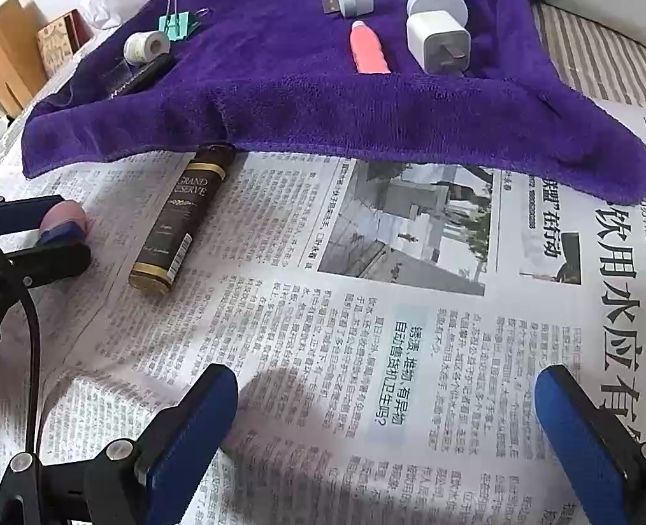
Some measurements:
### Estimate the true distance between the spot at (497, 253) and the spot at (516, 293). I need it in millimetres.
Approximately 17 mm

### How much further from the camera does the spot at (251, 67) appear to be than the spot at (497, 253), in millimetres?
Approximately 95 mm

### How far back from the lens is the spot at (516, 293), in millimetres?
Approximately 121 mm

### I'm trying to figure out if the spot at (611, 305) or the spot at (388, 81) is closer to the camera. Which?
The spot at (611, 305)

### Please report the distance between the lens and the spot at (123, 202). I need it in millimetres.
Approximately 195 mm

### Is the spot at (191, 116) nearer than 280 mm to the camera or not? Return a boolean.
True

